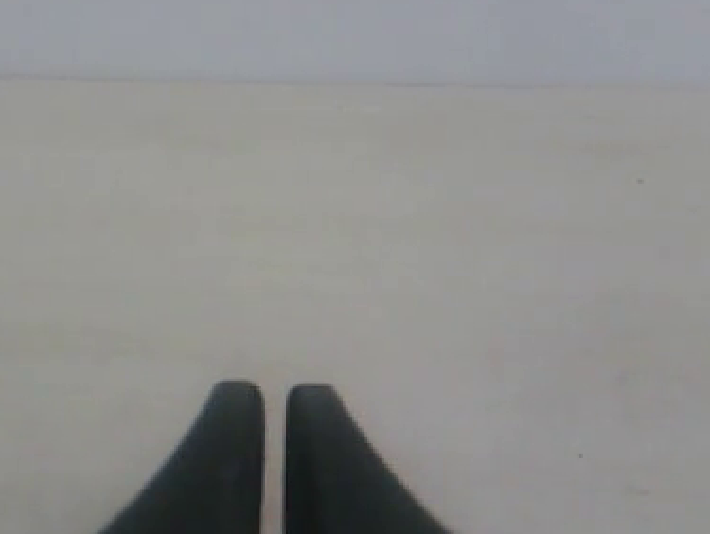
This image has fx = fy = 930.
> Is the surface at <491, 57> nearer to the camera than the surface at <461, 341>, or the other way round?
The surface at <461, 341>.
> What distance separates the surface at <273, 428> from the camera? Use m.
0.109 m.
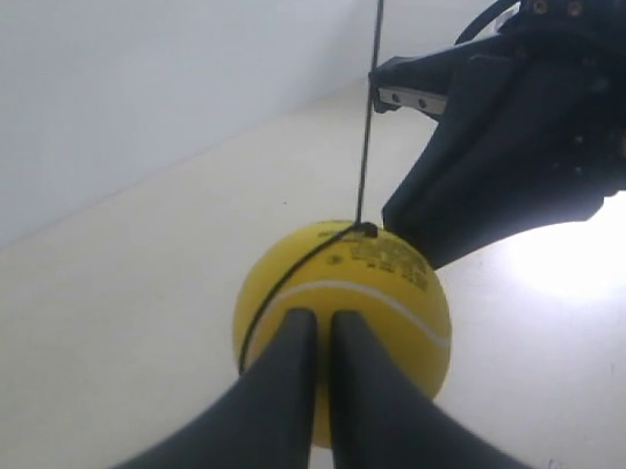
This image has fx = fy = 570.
> Is the surface at <137, 327> nearer to the camera than the surface at <297, 19>, or the other way round?
The surface at <137, 327>.
> What distance separates the surface at <66, 413> from the camera? Use m.
0.358 m.
